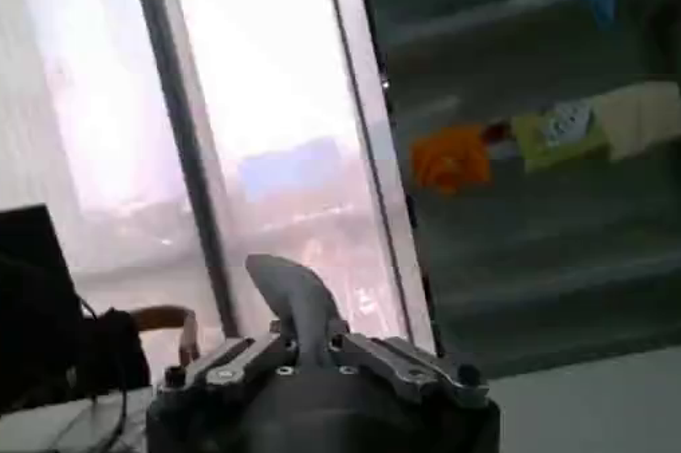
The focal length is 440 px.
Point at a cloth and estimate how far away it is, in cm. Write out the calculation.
Location: (638, 113)
Edge pixels: (631, 85), (652, 145)
Apparent span = √((652 − 631)² + (145 − 85)²) = 64 px
Real span ≈ 15.1 cm
Depth = focal length × real span / apparent span = 440 × 15.1 / 64 = 103.8 cm
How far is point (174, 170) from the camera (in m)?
1.810
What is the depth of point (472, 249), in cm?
148.0
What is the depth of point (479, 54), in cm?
143.1
